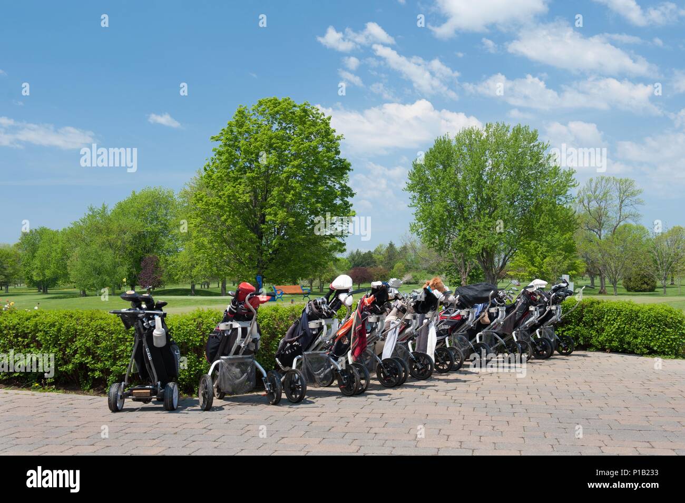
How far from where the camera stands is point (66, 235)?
66.1 meters

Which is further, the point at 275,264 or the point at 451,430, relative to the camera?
the point at 275,264

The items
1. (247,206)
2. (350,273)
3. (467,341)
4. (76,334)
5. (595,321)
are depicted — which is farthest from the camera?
(350,273)

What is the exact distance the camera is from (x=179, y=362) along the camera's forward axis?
7449 millimetres

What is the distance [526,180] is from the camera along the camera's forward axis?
39125 mm

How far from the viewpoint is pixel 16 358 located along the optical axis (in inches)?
340

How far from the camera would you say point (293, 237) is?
89.9ft

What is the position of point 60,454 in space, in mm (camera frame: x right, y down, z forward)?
(-2544, 1834, 5035)

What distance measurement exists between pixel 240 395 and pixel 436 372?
3.94 meters

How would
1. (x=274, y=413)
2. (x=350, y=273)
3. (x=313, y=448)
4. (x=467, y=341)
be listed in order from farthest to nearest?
(x=350, y=273) > (x=467, y=341) > (x=274, y=413) > (x=313, y=448)

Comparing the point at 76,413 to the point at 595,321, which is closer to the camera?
the point at 76,413

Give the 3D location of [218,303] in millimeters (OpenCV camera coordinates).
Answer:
(-9412, 3973, 42531)

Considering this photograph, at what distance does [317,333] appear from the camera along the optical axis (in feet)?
25.9

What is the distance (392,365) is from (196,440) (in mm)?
3815

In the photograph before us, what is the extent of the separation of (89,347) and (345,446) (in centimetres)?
474

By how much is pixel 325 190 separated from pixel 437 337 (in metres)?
18.5

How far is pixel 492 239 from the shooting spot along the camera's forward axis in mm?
38500

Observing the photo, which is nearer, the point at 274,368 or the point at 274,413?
the point at 274,413

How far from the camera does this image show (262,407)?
706 cm

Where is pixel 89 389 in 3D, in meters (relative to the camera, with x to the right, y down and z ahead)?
(-3.73, 2.04, 8.23)

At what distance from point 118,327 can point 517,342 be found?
765 cm

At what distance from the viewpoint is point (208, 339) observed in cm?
736

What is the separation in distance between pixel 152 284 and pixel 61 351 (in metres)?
49.9
